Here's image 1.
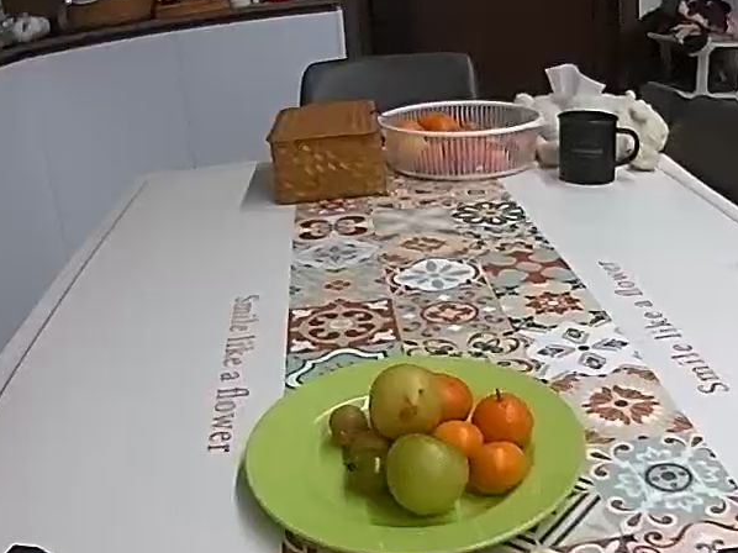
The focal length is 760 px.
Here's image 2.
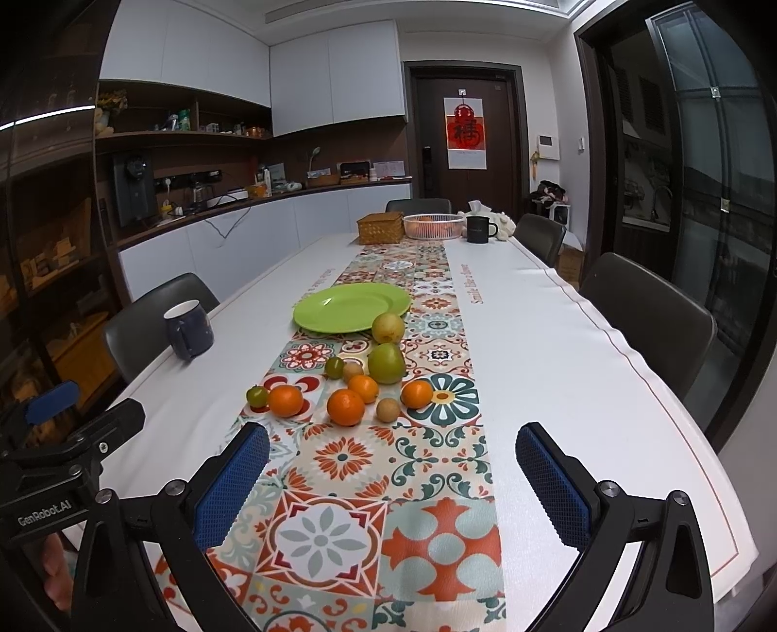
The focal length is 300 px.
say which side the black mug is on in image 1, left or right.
right
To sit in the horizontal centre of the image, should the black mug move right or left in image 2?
right
